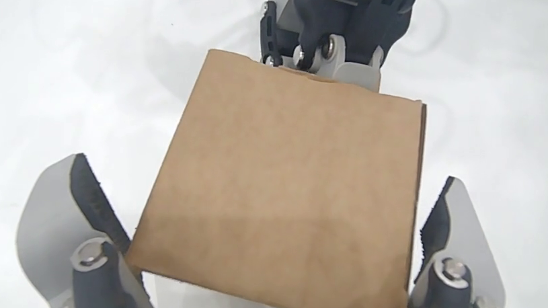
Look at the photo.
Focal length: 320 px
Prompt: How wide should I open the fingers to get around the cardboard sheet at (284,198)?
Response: 3.2 in

